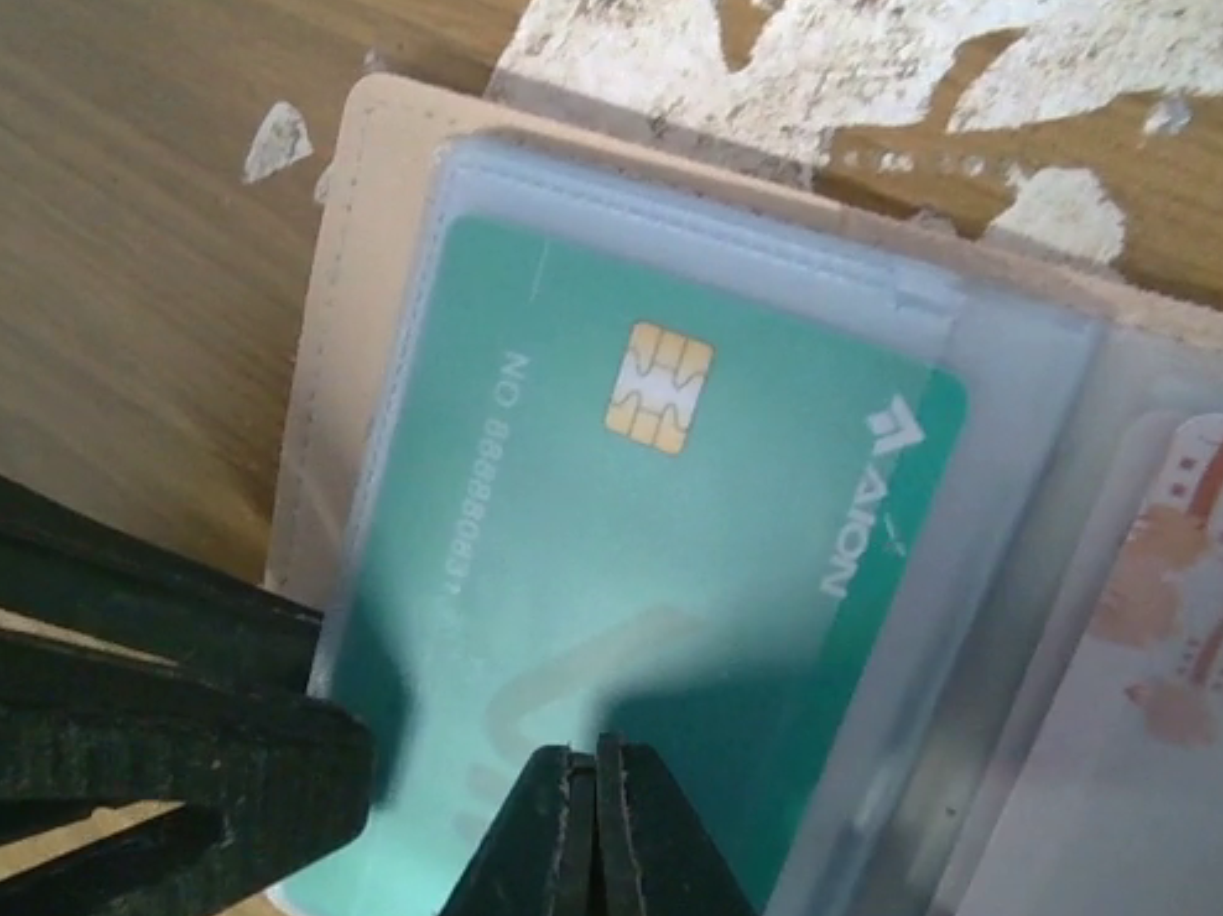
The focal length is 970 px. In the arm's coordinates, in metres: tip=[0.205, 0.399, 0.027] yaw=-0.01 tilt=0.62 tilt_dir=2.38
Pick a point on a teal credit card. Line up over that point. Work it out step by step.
Teal credit card: at (642, 523)
Spot straight below the gripper: (597, 799)
Offset right in the picture ≈ 0.004 m
Offset up in the picture ≈ 0.028 m
Picture right, in the arm's axes = (cos(yaw), sin(yaw)) = (cos(-0.01), sin(-0.01)) = (1.000, -0.010)
Picture up, in the arm's axes = (-sin(yaw), cos(yaw)) = (0.010, 1.000)
Move = offset right × picture right + offset up × picture up = 0.004 × (1.000, -0.010) + 0.028 × (0.010, 1.000) = (0.004, 0.028) m
Goal = tip + move = (0.205, 0.399) + (0.004, 0.028) = (0.209, 0.427) m
Length of the move = √(0.004² + 0.028²) = 0.028 m
Lined up already (within 0.02 m)? 0.028 ≥ 0.02, so no
